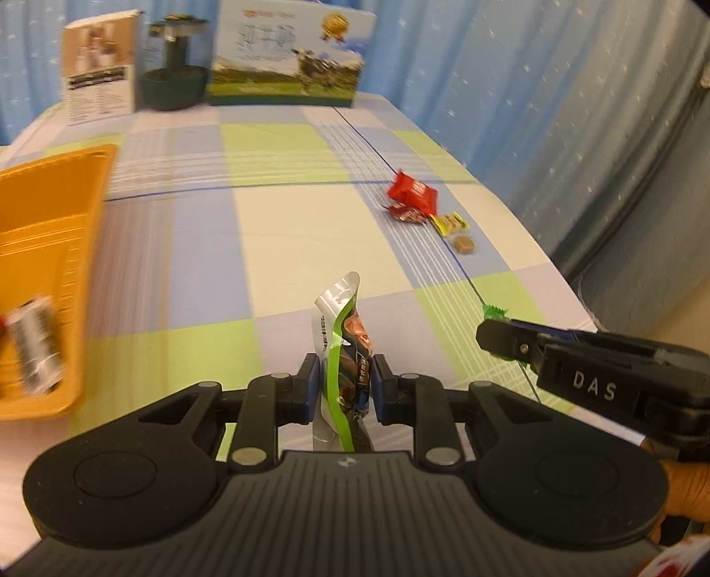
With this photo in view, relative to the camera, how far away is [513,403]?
8.1 cm

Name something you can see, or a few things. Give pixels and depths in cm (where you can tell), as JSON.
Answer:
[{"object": "silver packet", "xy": [36, 351]}, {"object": "checked cloth", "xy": [289, 231], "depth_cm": 32.0}, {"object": "orange bin", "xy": [49, 213]}]

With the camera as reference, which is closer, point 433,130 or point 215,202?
point 215,202

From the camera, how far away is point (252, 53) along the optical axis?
444 mm

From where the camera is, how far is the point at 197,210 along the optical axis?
0.310 meters

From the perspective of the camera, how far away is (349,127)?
0.525 m

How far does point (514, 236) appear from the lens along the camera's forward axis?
421 millimetres

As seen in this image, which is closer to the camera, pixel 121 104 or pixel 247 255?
pixel 247 255

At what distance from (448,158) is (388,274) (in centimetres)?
32.9

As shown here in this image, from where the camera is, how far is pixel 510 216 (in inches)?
17.97

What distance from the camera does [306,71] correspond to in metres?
0.505

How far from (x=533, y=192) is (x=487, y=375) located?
998 millimetres

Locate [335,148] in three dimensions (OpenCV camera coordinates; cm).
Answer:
(-1.7, -19.3, 45.8)

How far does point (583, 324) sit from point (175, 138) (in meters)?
0.600

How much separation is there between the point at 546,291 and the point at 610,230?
105.5 cm

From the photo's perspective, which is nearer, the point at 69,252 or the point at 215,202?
the point at 69,252

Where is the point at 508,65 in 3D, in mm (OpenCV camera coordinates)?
(430, -575, 670)

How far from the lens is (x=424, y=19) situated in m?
0.598
